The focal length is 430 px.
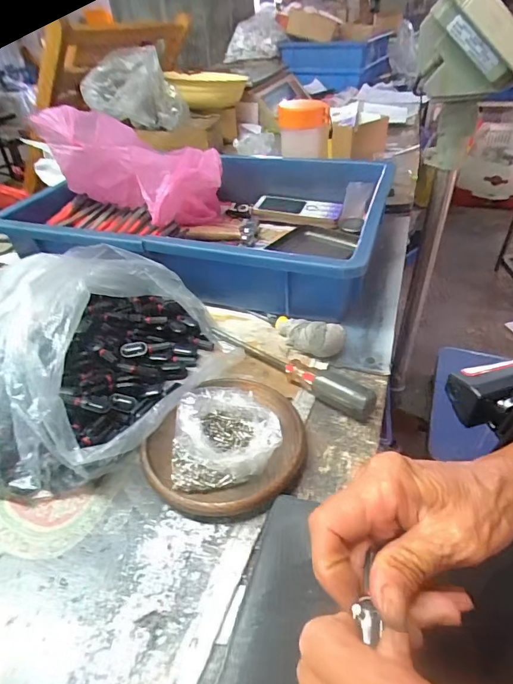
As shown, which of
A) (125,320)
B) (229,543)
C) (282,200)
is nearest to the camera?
(229,543)

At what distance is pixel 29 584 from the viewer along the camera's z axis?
25.6 cm

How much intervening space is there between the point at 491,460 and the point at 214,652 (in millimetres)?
178

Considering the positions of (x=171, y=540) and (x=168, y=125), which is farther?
(x=168, y=125)

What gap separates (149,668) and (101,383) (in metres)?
0.196

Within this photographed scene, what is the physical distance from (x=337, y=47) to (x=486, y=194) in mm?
1285

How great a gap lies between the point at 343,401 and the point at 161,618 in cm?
19.0

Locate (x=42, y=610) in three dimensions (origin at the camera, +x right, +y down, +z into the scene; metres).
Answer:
(-0.121, 0.152, 0.244)

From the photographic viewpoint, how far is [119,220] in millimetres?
534

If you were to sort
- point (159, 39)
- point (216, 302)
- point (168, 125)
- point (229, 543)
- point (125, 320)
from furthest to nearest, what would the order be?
point (159, 39) → point (168, 125) → point (216, 302) → point (125, 320) → point (229, 543)

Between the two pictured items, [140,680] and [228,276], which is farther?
[228,276]

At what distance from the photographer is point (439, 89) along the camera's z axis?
62.5 centimetres

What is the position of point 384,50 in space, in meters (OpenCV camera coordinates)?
(0.433, -0.988, 1.465)

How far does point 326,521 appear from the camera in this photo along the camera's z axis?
19.7cm

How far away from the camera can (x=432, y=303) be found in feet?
5.068

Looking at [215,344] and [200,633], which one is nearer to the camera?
[200,633]

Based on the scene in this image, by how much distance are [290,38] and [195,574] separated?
60.18 inches

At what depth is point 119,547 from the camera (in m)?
0.270

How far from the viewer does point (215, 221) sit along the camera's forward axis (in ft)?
2.026

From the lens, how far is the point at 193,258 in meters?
0.419

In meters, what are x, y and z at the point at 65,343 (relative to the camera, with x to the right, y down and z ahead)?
(-0.138, 0.001, 0.311)

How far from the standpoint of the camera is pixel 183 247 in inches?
16.39

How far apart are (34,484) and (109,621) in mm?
105
